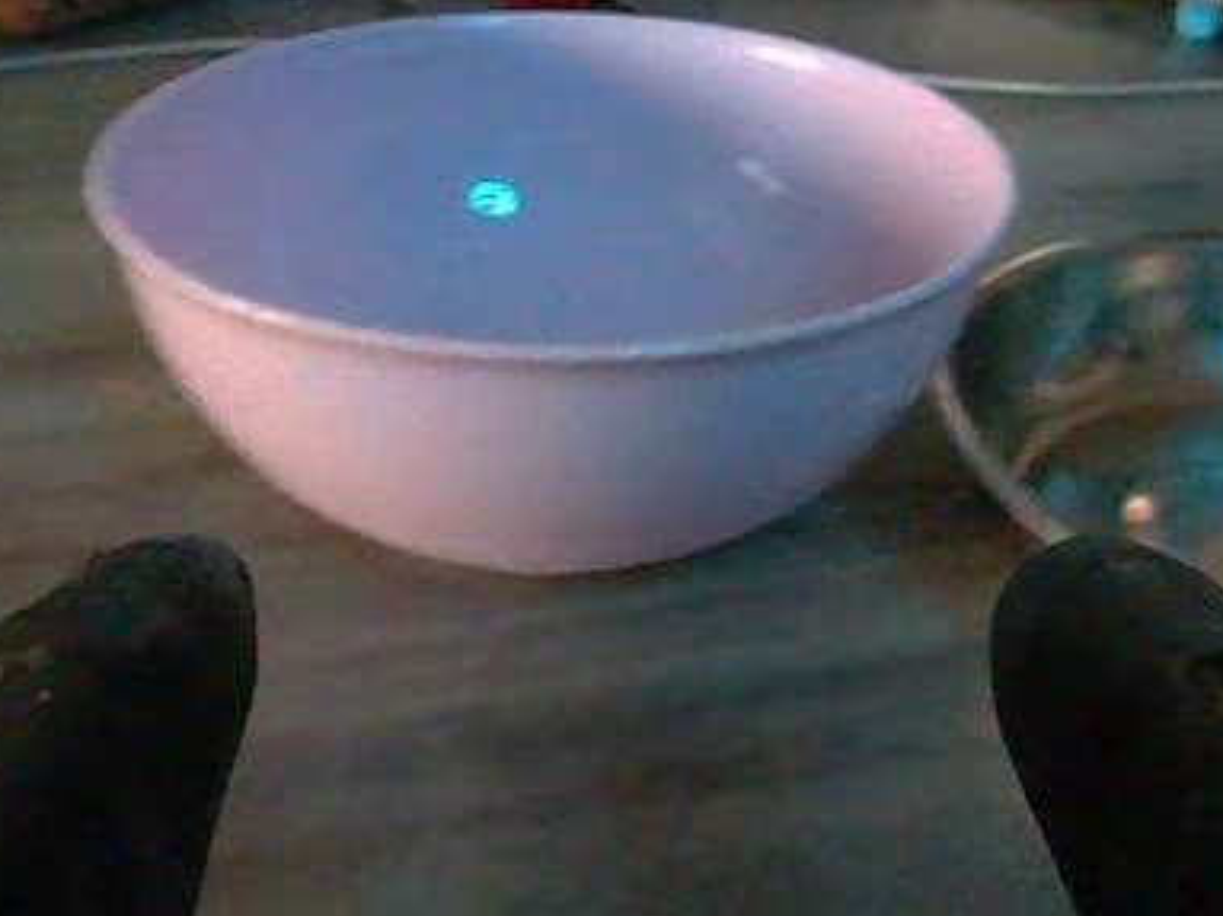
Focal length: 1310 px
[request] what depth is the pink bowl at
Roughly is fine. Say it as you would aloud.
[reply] twenty-five centimetres
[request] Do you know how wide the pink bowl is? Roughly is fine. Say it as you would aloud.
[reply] eleven centimetres
